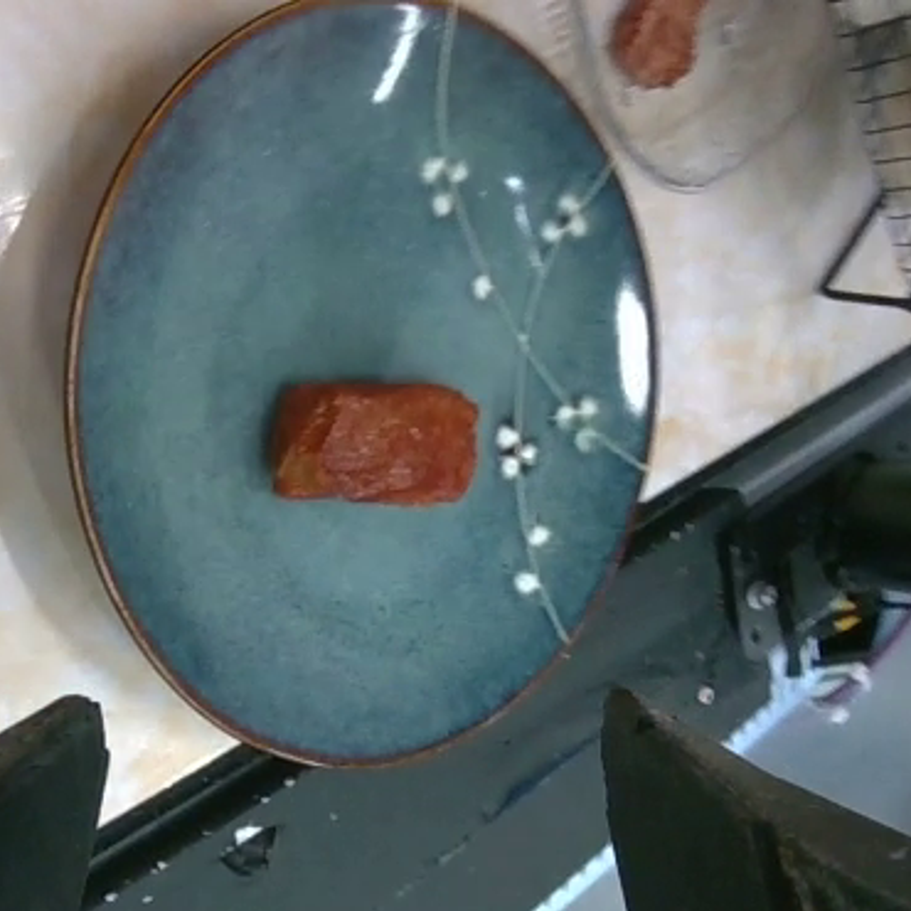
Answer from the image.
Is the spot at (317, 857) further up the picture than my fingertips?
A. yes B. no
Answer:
B. no
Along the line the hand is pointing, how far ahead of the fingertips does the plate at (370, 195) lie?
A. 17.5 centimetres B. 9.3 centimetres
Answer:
A. 17.5 centimetres
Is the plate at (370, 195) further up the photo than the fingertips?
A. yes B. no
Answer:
A. yes
